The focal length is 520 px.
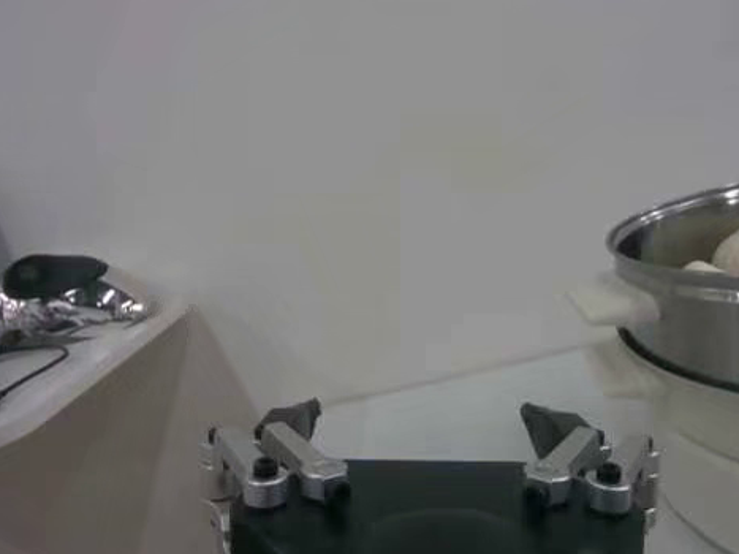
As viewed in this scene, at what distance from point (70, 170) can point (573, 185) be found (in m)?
0.662

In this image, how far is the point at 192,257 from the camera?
0.724 meters

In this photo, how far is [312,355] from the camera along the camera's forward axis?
0.745m

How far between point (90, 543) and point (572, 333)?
0.827 meters

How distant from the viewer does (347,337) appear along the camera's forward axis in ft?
2.411

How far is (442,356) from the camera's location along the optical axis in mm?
730

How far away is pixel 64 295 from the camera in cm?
66.6

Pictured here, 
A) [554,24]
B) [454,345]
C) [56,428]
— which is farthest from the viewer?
[56,428]

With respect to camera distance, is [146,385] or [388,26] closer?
[388,26]

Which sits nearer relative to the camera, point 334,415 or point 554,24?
point 554,24

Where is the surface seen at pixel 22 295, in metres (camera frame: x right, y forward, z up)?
(-0.425, 0.663, -0.023)

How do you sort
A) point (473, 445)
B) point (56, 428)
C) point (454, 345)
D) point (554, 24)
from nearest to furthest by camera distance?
point (473, 445) < point (554, 24) < point (454, 345) < point (56, 428)

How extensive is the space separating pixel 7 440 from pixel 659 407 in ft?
1.640

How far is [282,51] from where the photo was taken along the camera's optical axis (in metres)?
0.654

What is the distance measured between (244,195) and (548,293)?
0.428 metres

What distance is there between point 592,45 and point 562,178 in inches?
6.42

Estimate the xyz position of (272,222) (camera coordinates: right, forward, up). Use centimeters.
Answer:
(-12.7, 70.4, 7.2)

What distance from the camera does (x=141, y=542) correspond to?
85.2 centimetres

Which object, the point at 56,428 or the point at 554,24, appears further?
the point at 56,428

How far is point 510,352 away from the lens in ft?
2.364

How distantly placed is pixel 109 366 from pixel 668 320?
51.5 centimetres

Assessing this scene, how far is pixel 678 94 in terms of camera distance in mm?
628

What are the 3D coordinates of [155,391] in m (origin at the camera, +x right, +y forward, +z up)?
(-0.311, 0.779, -0.168)
